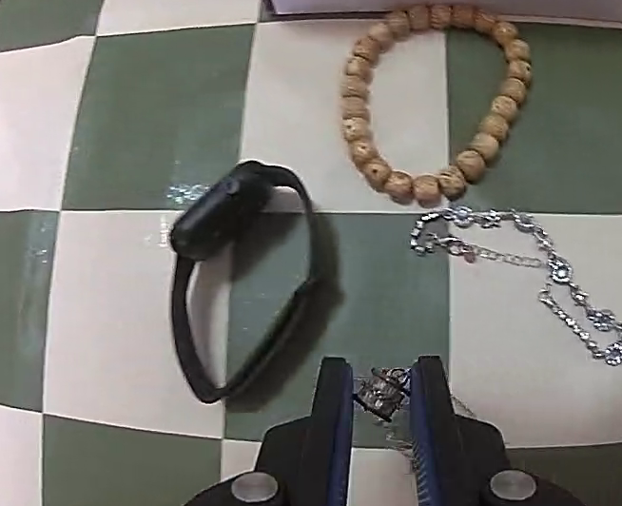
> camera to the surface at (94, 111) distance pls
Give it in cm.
It's 22.1 centimetres away.
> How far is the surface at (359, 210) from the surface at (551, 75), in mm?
Roughly 87 millimetres.
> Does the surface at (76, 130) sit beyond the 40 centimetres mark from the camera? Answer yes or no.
no
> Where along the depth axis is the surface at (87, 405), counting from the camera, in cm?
Roughly 19.7 centimetres from the viewpoint.
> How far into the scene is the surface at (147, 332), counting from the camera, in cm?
19.9 centimetres from the camera.
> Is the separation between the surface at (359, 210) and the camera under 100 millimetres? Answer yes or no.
no
